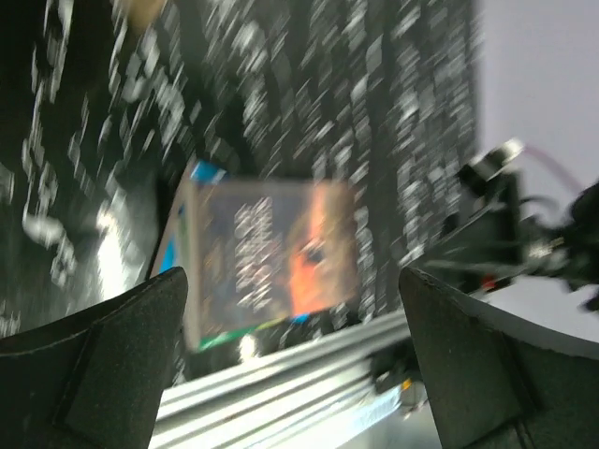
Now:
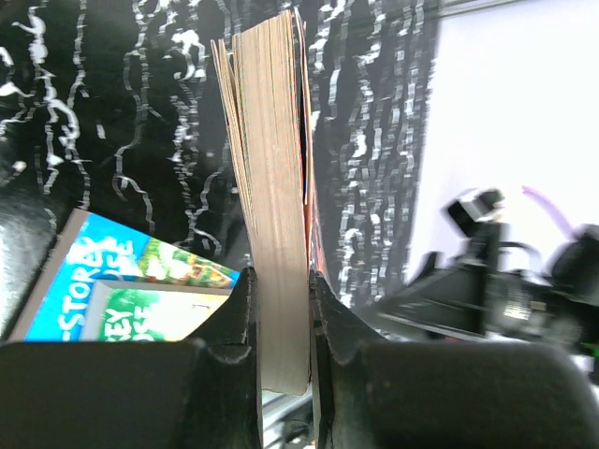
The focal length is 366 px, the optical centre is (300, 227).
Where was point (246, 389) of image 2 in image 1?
on the gripper
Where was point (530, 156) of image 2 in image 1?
out of view
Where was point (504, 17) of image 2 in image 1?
out of view
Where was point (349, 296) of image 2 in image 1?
[419, 246]
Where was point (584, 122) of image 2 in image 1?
out of view
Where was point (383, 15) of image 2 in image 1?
out of view
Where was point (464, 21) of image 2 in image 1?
out of view
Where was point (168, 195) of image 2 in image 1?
[249, 151]
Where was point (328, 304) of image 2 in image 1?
on the gripper
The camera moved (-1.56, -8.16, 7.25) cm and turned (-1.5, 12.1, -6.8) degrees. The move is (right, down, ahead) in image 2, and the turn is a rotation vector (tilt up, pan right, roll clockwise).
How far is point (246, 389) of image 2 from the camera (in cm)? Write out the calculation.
Match in image 1: it moves with the camera, so can't triangulate
Estimated depth ≈ 6.9 cm
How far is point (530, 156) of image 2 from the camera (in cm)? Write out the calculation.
Match in image 1: out of view, so can't triangulate
Estimated depth ≈ 67.2 cm
